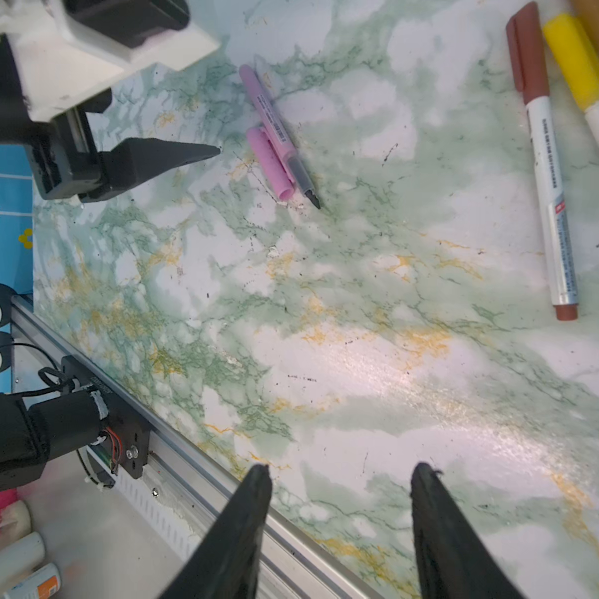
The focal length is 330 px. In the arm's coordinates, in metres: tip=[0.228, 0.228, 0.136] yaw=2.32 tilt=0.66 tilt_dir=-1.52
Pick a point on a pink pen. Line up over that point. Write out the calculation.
Pink pen: at (282, 146)
Spot straight below the gripper: (438, 368)
Offset right in the picture ≈ -0.107 m
Offset up in the picture ≈ 0.138 m
Picture right, in the arm's axes = (cos(yaw), sin(yaw)) = (cos(2.32), sin(2.32)) = (-0.681, 0.732)
Picture up, in the arm's axes = (-sin(yaw), cos(yaw)) = (-0.732, -0.681)
Move = offset right · picture right + offset up · picture up = -0.107 · (-0.681, 0.732) + 0.138 · (-0.732, -0.681) = (-0.028, -0.172) m
Target = tip + move = (0.228, 0.228) + (-0.028, -0.172) = (0.200, 0.056) m
Length of the move = √((-0.028)² + (-0.172)²) = 0.174 m
Lined up to begin with (within 0.02 m)? 0.174 ≥ 0.02, so no
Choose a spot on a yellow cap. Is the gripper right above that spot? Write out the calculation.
Yellow cap: at (565, 34)
Spot straight below the gripper: (438, 368)
Offset right in the picture ≈ 0.057 m
Offset up in the picture ≈ 0.155 m
Picture right, in the arm's axes = (cos(yaw), sin(yaw)) = (cos(2.32), sin(2.32)) = (-0.681, 0.732)
Picture up, in the arm's axes = (-sin(yaw), cos(yaw)) = (-0.732, -0.681)
Move = offset right · picture right + offset up · picture up = 0.057 · (-0.681, 0.732) + 0.155 · (-0.732, -0.681) = (-0.152, -0.064) m
Target = tip + move = (0.228, 0.228) + (-0.152, -0.064) = (0.076, 0.164) m
Length of the move = √((-0.152)² + (-0.064)²) = 0.165 m
Lined up (within 0.02 m)? 0.165 ≥ 0.02, so no
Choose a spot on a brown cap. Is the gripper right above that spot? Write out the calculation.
Brown cap: at (525, 38)
Spot straight below the gripper: (438, 368)
Offset right in the picture ≈ 0.040 m
Offset up in the picture ≈ 0.158 m
Picture right, in the arm's axes = (cos(yaw), sin(yaw)) = (cos(2.32), sin(2.32)) = (-0.681, 0.732)
Picture up, in the arm's axes = (-sin(yaw), cos(yaw)) = (-0.732, -0.681)
Move = offset right · picture right + offset up · picture up = 0.040 · (-0.681, 0.732) + 0.158 · (-0.732, -0.681) = (-0.143, -0.078) m
Target = tip + move = (0.228, 0.228) + (-0.143, -0.078) = (0.085, 0.150) m
Length of the move = √((-0.143)² + (-0.078)²) = 0.163 m
Lined up (within 0.02 m)? 0.163 ≥ 0.02, so no
